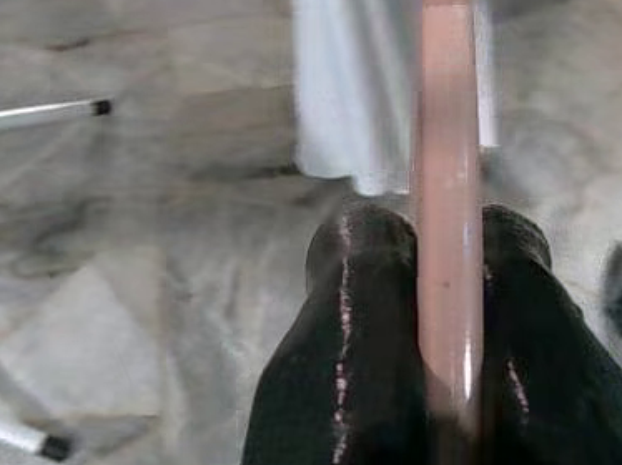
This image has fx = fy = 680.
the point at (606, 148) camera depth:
89.0 cm
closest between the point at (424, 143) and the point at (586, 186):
the point at (424, 143)
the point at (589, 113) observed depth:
91.7 cm
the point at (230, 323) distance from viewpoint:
85.2 cm
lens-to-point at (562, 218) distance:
86.3 cm
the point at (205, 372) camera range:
83.2 cm
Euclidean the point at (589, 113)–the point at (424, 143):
94.2 cm
